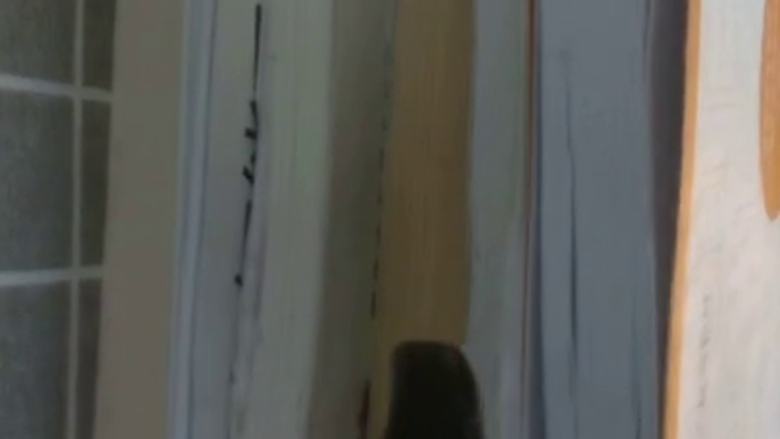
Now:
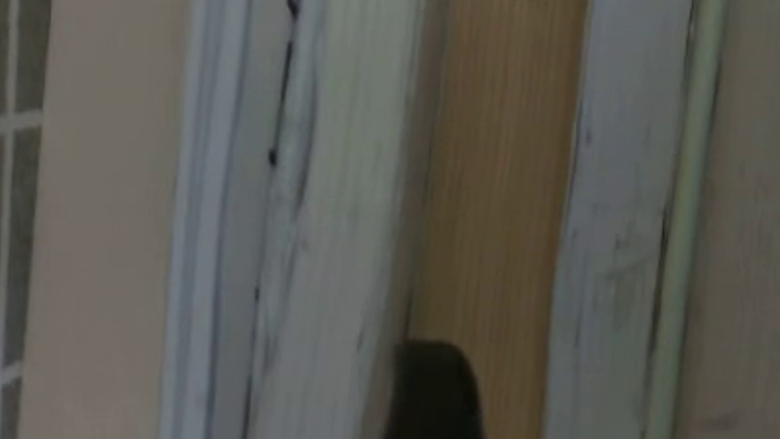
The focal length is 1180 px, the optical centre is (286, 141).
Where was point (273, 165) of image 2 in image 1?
[239, 285]
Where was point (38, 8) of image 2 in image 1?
[96, 195]
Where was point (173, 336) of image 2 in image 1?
[168, 410]
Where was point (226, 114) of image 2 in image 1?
[196, 252]
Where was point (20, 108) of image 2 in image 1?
[83, 264]
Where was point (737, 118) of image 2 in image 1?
[547, 234]
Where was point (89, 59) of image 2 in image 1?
[131, 228]
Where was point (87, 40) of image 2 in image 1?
[130, 215]
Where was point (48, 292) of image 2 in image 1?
[108, 399]
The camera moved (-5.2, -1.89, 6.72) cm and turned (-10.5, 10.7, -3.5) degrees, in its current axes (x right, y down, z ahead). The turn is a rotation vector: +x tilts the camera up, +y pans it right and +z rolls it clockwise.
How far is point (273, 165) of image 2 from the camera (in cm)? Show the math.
In image 1: (239, 285)
Lens distortion: small
With the camera's turn undone = (239, 285) rotated by (10.5, -10.7, 3.5) degrees = (12, 58)
Parallax in x = 12 - 273 = -261 px
Pixels from centre = 12 - 286 = -274 px
Depth = (focal length * move right - pixels from centre * move ahead) / parallax = (1180 * (-5.2) - (-274) * 6.72) / (-261) = (-6136 - (-1841.28)) / (-261) = -4294.72 / (-261) = 16.5 cm
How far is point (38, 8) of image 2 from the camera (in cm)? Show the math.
In image 1: (96, 195)
Lens distortion: small
With the camera's turn undone = (96, 195) rotated by (10.5, -10.7, 3.5) degrees = (-140, -45)
Parallax in x = -140 - 38 = -178 px
Pixels from centre = -140 - 286 = -426 px
Depth = (focal length * move right - pixels from centre * move ahead) / parallax = (1180 * (-5.2) - (-426) * 6.72) / (-178) = (-6136 - (-2862.72)) / (-178) = -3273.28 / (-178) = 18.4 cm
